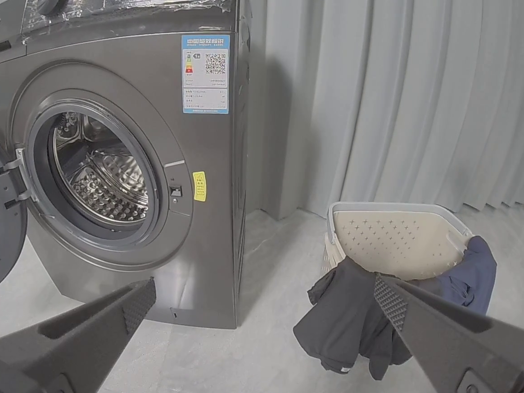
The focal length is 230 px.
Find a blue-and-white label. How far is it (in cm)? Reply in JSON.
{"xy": [205, 55], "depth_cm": 30.1}
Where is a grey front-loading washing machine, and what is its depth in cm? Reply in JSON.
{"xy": [109, 151], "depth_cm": 69.8}
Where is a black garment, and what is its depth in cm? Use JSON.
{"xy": [346, 322], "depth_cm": 37.5}
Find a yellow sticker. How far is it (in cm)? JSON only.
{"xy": [199, 178], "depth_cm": 37.7}
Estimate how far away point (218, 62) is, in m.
0.306
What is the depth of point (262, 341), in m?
0.566
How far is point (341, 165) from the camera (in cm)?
98.4
